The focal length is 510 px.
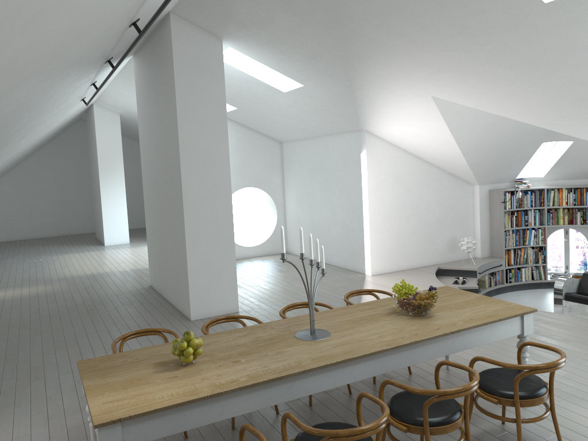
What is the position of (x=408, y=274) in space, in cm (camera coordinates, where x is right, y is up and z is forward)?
(205, -124, 911)

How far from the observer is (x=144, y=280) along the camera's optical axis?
9792 millimetres

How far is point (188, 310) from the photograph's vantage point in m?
7.07

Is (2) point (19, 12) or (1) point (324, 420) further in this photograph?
(1) point (324, 420)

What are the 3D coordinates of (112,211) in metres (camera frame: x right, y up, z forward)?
(-5.33, -0.17, 14.97)

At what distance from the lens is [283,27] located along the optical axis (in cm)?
608

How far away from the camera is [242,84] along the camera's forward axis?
28.5 feet

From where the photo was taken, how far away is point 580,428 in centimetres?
376

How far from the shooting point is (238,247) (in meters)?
11.6

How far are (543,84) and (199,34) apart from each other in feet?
14.2

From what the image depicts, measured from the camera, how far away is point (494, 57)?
522 cm

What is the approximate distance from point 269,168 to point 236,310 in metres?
5.13

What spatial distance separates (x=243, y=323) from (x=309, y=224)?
659cm

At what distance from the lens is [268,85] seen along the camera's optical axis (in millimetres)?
8286

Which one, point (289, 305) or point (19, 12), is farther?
point (289, 305)

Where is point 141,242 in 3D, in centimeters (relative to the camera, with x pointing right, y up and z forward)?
(-460, -111, 1537)

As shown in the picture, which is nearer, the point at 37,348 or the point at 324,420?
the point at 324,420

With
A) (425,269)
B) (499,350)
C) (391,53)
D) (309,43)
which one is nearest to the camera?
(499,350)

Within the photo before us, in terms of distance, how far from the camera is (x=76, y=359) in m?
5.73

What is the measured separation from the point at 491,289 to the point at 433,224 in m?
1.73

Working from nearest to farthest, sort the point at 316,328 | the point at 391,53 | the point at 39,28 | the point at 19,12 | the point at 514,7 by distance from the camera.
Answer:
the point at 19,12 → the point at 39,28 → the point at 316,328 → the point at 514,7 → the point at 391,53

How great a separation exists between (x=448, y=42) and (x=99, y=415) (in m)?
4.58

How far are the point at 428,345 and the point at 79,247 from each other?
13.3 metres
